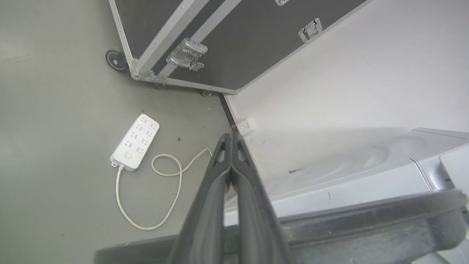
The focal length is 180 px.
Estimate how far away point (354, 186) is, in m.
0.476
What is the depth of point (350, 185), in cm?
48.2
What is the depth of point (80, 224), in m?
0.483
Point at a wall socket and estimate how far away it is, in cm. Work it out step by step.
Position in the image: (127, 156)
Endpoints: (124, 137), (146, 151)
Size in the image = sqrt((146 - 124)^2 + (151 - 137)^2) = 26 px
Actual size: about 9.7 cm
Depth = focal length * actual size / size in the image = 180 * 9.7 / 26 = 67.2 cm
